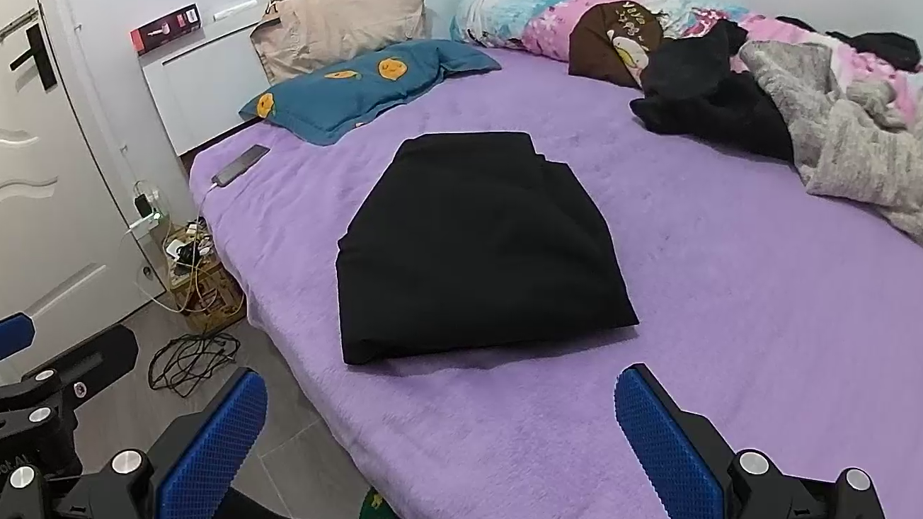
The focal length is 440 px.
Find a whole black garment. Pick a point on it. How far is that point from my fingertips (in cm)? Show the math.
Where the fingertips would meet: pixel (445, 370), depth ≈ 12.9 cm
Whole black garment: pixel (478, 242), depth ≈ 45.4 cm
Forward = object depth - fingertip depth = 45.4 - 12.9 = 32.5 cm
Right of the fingertips ≈ 3.7 cm
Down from the fingertips ≈ -4.5 cm
Straight-line distance = √(forward² + right² + down²) = √(32.5² + 3.7² + (-4.5)²) = 33.0 cm
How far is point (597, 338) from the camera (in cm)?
40.9
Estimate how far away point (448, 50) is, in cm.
121.3
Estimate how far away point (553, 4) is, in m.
1.204
